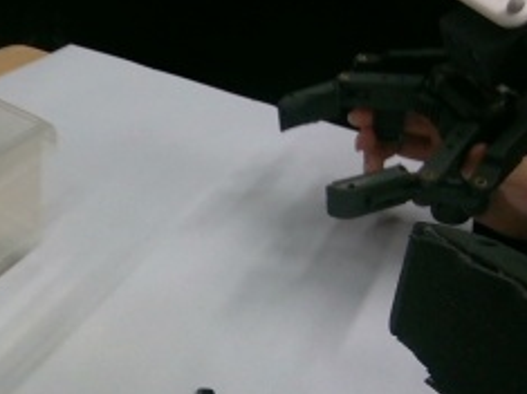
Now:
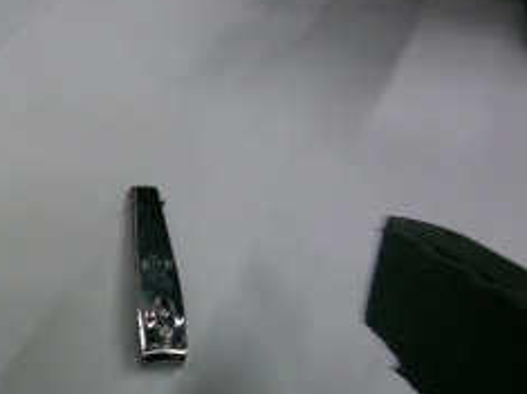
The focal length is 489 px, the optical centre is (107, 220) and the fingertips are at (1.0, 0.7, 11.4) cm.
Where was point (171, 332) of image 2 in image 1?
out of view
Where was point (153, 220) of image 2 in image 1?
out of view
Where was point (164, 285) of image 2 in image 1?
out of view
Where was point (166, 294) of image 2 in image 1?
out of view
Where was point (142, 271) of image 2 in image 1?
out of view
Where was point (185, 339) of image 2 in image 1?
out of view
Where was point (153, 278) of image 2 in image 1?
out of view
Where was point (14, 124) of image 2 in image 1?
[126, 344]
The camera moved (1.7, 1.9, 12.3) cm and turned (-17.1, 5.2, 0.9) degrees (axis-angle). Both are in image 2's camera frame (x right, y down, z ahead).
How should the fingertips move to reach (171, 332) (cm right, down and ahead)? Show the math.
Match in image 1: out of view, so can't triangulate
Depth by eye ≈ 12.1 cm
Right of the camera = (x - centre x) * depth / focal length = (171 - 107) * 12.1 / 489 = 1.6 cm
Down from the camera = (y - centre y) * depth / focal length = (332 - 220) * 12.1 / 489 = 2.8 cm
Offset = (right, down, depth) - fingertips = (1.6, 2.8, 12.1) - (1.0, 0.7, 11.4) = (0.6, 2.1, 0.7) cm
Between the fingers? no
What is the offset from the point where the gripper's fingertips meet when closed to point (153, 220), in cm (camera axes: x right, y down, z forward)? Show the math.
Match in image 1: out of view, so can't triangulate
Depth by eye ≈ 14.1 cm
Right of the camera = (x - centre x) * depth / focal length = (153 - 107) * 14.1 / 489 = 1.3 cm
Down from the camera = (y - centre y) * depth / focal length = (220 - 220) * 14.1 / 489 = 0.0 cm
Offset = (right, down, depth) - fingertips = (1.3, 0.0, 14.1) - (1.0, 0.7, 11.4) = (0.3, -0.7, 2.7) cm
Between the fingers? no
